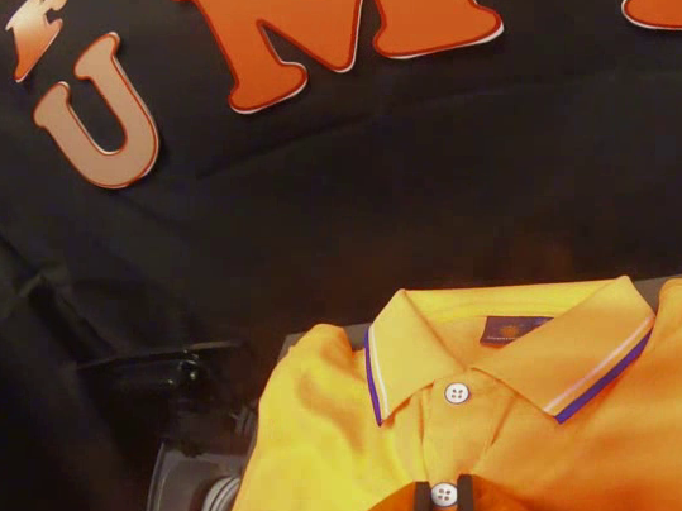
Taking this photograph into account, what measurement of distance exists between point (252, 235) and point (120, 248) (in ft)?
1.150

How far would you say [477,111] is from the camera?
474 mm

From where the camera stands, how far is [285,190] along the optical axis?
0.622m

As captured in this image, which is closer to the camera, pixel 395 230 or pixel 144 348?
pixel 395 230

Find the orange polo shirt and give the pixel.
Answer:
(585,459)

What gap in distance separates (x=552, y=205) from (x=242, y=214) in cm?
47.7

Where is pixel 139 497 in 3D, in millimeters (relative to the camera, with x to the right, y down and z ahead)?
(-416, 470, 580)

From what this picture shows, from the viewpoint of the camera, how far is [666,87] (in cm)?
36.9

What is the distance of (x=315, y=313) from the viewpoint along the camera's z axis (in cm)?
80.0

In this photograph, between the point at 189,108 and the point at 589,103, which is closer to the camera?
the point at 589,103

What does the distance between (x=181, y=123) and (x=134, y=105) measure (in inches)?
4.09

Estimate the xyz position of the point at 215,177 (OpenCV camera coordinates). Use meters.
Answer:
(-0.202, -0.145, 0.632)

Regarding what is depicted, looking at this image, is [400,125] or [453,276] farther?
[453,276]

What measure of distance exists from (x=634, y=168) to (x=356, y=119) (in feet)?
1.258

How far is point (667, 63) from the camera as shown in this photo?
34.8cm

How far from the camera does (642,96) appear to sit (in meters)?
0.391

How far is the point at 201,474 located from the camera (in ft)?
1.872

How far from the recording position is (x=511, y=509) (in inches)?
3.78
